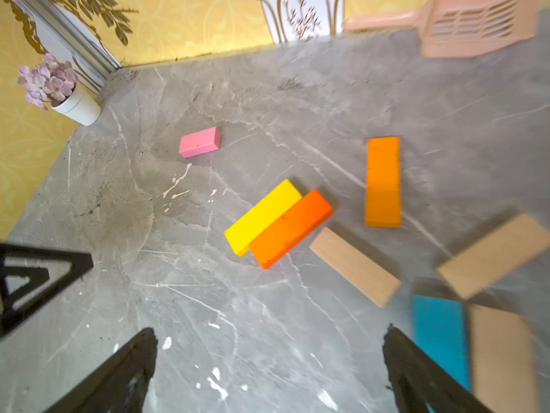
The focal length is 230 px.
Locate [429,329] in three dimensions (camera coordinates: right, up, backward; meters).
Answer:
(0.111, -0.083, -0.172)

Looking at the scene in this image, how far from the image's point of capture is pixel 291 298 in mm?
223

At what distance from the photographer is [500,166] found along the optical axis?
0.719 ft

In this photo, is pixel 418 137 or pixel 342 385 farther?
pixel 418 137

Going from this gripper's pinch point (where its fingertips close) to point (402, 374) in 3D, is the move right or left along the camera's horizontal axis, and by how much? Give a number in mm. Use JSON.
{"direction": "right", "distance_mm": 48}

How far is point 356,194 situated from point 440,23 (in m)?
0.226

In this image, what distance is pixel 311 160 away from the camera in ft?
0.917

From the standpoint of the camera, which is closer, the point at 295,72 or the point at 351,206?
the point at 351,206

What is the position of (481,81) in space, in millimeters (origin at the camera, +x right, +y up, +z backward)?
(219, 125, -258)

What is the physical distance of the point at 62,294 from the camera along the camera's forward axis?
0.311 m

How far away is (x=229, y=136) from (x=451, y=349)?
0.315m

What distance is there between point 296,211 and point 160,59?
470mm

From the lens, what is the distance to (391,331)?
93mm

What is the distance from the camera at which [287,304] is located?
222 mm

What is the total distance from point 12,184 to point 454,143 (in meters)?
0.744

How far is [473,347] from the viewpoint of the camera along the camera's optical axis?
164 millimetres

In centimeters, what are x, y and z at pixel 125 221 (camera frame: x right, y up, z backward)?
(-22.0, -2.1, -33.0)

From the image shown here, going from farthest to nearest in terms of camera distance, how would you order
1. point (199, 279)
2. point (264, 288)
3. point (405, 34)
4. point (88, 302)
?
point (405, 34) → point (88, 302) → point (199, 279) → point (264, 288)

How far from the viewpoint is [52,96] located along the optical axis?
0.414 metres

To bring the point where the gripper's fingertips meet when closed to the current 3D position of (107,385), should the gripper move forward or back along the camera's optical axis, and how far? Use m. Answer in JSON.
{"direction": "back", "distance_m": 0.029}

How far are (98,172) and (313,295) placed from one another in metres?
0.419

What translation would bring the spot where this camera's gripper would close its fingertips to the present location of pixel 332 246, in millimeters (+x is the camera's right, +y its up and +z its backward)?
(56, 17, -122)

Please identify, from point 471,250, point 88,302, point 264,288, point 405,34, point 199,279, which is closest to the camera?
point 471,250

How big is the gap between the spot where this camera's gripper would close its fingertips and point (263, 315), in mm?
138

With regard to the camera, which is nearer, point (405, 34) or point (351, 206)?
point (351, 206)

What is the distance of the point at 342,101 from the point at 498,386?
11.04 inches

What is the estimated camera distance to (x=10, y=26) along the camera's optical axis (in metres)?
0.406
